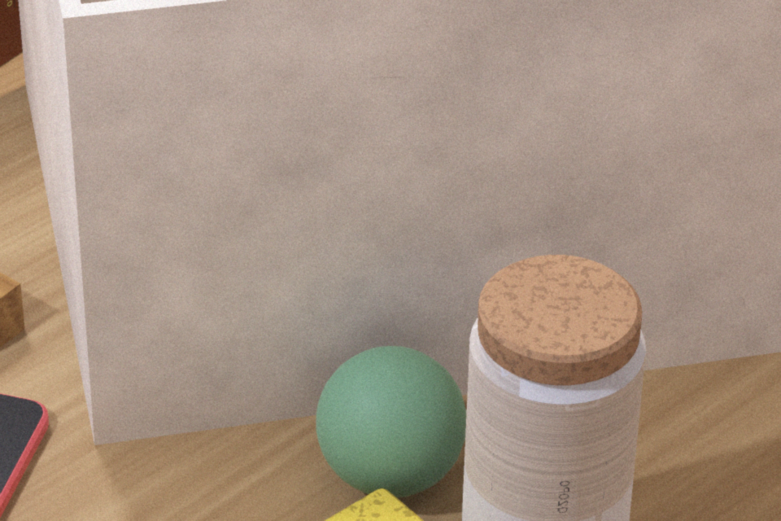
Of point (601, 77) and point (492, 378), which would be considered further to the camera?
point (601, 77)

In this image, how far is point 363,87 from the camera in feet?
3.59

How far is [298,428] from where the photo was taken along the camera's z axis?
1.20 m

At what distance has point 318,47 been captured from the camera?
1077 millimetres

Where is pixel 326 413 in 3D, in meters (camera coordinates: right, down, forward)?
(-0.026, 0.062, 1.138)

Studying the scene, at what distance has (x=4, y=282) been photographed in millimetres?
1224

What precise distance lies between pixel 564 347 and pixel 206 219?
6.86 inches

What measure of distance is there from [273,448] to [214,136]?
0.16 meters

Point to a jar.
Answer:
(553, 394)

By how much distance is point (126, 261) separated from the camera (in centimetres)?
112.5

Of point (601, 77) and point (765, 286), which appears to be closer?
point (601, 77)

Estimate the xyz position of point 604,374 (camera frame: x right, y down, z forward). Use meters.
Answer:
(0.078, 0.042, 1.029)

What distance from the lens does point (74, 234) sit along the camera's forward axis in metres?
1.14

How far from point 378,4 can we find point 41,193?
0.30 metres

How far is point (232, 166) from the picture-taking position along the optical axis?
110.5 cm

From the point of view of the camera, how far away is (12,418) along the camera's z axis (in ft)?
3.89

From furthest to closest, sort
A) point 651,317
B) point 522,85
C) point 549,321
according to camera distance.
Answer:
point 651,317 → point 522,85 → point 549,321

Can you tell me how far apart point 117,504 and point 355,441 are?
107 millimetres
